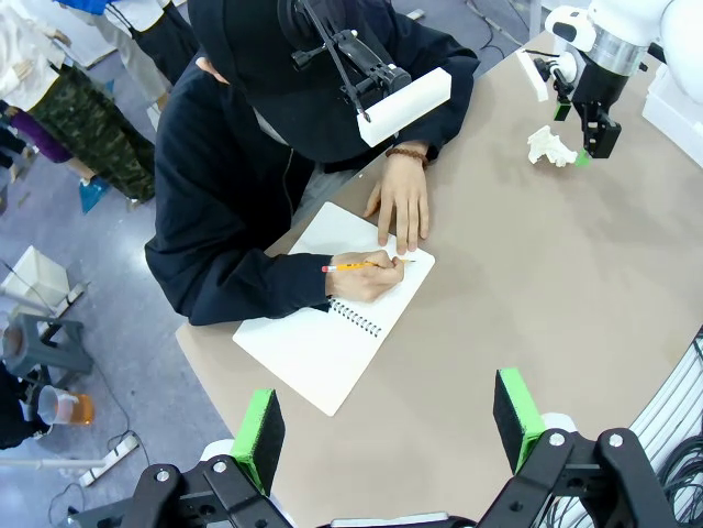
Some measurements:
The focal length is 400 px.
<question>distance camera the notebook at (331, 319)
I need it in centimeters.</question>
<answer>Around 59 centimeters</answer>
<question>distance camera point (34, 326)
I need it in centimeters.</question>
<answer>Around 147 centimeters</answer>
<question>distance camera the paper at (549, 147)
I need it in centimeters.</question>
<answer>Around 57 centimeters</answer>
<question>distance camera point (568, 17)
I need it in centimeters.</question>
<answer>Around 35 centimeters</answer>
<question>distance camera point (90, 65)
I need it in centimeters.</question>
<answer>Around 267 centimeters</answer>
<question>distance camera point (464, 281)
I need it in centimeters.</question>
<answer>Around 57 centimeters</answer>
